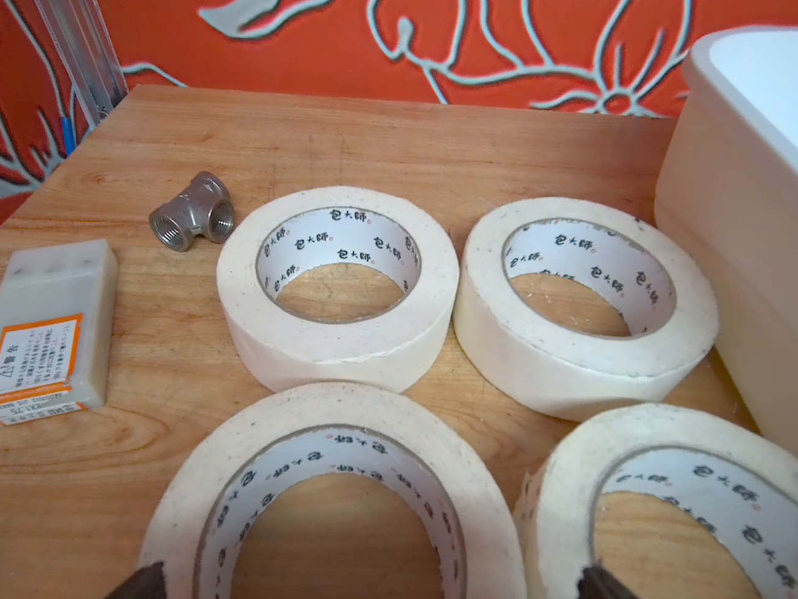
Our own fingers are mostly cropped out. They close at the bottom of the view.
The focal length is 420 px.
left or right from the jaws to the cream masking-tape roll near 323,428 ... left
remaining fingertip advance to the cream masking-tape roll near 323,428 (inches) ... 2.4
